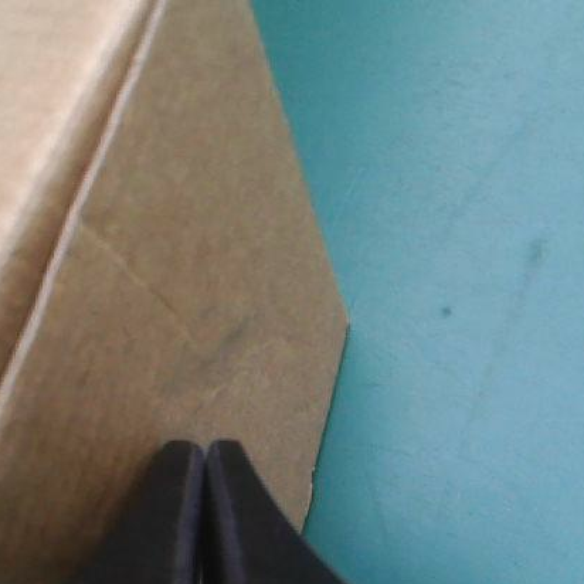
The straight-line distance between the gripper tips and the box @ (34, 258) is 2.4 inches.
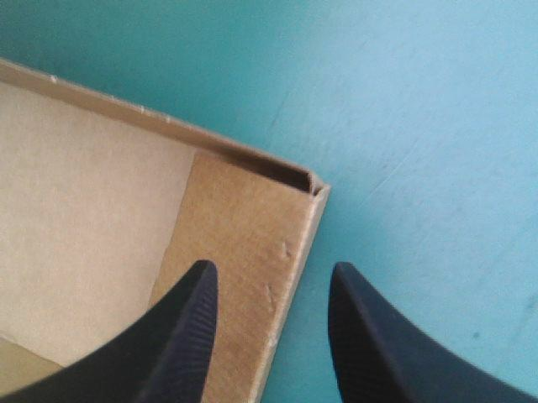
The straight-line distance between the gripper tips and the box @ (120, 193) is 8.0 inches.
